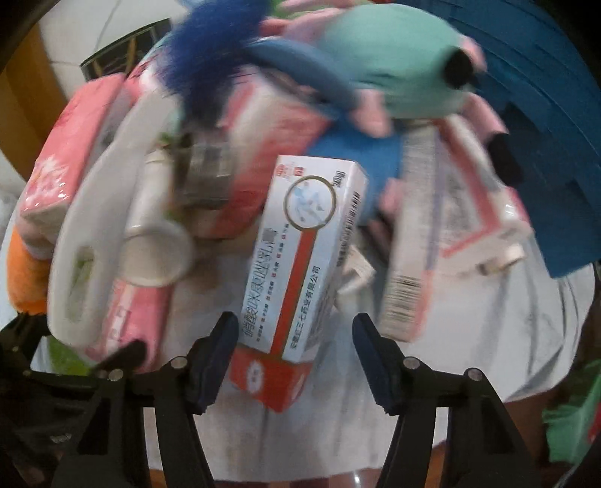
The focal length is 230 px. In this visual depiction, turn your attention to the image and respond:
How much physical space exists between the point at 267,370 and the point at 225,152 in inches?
4.22

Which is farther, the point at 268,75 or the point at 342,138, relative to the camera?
the point at 342,138

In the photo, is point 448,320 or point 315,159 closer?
point 315,159

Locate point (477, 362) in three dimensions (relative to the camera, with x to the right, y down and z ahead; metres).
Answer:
(0.139, 0.083, 0.124)

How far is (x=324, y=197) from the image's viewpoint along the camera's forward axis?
0.304 feet

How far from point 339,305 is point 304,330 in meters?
0.051

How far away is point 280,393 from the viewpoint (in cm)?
10.0

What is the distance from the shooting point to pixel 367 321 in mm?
104

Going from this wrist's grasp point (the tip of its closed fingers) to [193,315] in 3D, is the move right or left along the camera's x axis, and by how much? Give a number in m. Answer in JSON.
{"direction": "left", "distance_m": 0.068}

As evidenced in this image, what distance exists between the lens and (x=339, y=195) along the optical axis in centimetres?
9.0

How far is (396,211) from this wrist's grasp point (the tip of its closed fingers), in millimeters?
87

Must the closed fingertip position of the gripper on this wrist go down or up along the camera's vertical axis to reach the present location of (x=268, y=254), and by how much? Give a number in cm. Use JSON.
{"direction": "up", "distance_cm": 3.7}

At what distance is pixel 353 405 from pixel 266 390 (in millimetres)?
60

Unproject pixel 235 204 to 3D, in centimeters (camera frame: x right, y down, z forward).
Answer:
(-3.7, -3.0, 13.3)

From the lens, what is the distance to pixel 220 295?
13.9 cm

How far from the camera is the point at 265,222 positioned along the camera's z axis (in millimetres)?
105

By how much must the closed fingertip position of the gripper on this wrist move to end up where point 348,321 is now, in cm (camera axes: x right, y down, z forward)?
(3.1, 0.4, 0.9)

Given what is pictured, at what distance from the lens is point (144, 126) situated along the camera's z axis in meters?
0.059

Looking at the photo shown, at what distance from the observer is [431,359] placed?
0.127 metres

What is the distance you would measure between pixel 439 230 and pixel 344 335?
8.7 cm

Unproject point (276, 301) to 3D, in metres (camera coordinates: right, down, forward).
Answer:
(-0.009, 0.021, 0.101)

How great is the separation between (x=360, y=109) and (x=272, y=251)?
3.30 inches

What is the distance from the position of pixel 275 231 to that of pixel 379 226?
7.3 centimetres

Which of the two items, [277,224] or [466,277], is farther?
[466,277]

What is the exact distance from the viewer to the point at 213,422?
11.4 centimetres
